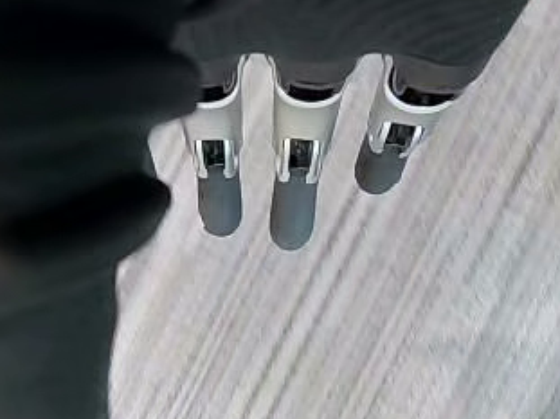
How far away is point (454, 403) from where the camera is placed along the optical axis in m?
0.556

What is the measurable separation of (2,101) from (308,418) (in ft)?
2.032

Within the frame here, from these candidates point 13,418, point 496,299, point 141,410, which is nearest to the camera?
point 13,418

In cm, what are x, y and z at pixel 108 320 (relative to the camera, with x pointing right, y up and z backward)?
(-2.1, -1.4, -6.5)

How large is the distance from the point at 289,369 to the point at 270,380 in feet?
0.089

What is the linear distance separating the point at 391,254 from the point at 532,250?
0.463ft

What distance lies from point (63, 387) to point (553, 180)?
0.604 meters

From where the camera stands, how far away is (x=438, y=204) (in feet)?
2.023

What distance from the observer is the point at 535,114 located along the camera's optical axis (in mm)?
603

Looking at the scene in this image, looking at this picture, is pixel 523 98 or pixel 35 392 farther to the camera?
pixel 523 98

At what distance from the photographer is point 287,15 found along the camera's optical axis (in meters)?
0.079

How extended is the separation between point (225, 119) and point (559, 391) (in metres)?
0.522

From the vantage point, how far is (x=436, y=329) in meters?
0.581

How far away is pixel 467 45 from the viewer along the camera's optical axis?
95 millimetres

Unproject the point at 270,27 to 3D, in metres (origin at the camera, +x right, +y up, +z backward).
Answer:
(-0.001, 0.026, -0.082)

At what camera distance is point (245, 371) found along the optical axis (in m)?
0.654

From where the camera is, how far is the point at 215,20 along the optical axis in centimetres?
7.3

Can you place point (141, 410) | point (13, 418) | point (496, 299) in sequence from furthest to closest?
point (141, 410), point (496, 299), point (13, 418)

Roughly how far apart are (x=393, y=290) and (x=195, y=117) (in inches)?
20.32

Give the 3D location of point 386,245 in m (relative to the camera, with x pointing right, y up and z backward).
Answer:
(0.120, -0.043, -0.627)

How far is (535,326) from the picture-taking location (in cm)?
54.8

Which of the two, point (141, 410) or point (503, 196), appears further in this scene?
point (141, 410)
